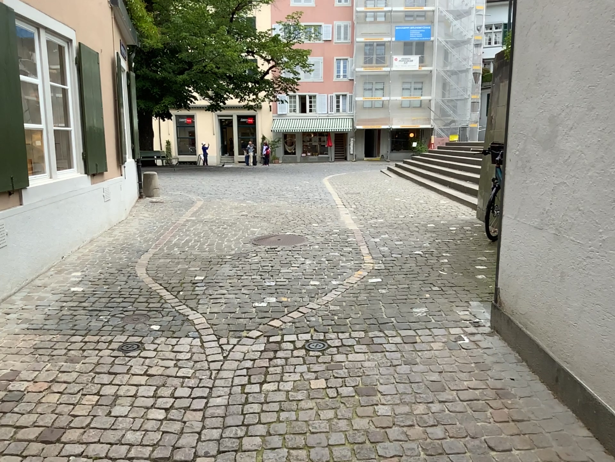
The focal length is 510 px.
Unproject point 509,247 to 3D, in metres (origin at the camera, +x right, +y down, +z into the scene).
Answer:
(1.27, 0.10, 3.15)

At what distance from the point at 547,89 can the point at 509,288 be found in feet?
3.95

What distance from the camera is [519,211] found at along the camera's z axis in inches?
119

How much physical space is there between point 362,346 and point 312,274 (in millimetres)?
1608

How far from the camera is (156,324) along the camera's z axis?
3.58 m

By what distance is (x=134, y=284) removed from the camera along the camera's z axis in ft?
14.7

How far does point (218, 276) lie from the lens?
4.67 metres

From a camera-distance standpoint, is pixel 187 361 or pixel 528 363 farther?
pixel 187 361

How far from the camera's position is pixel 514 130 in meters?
3.05

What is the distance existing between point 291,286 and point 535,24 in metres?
2.66

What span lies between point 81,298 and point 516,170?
3.33 metres

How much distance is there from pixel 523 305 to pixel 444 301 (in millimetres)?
1020

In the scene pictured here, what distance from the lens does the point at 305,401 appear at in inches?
103

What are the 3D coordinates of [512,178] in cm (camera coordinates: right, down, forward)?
(127, -32, 310)

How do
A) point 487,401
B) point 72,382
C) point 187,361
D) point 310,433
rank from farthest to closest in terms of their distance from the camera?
point 187,361, point 72,382, point 487,401, point 310,433

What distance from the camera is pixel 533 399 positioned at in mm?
2553

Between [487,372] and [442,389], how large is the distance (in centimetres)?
34

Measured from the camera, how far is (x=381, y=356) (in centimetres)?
307

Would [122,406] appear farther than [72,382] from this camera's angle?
No

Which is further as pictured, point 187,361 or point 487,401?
point 187,361

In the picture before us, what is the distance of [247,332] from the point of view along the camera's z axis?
3484mm

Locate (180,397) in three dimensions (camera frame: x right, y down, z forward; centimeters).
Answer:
(-64, 87, 268)

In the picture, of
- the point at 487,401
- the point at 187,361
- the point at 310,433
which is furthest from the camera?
the point at 187,361
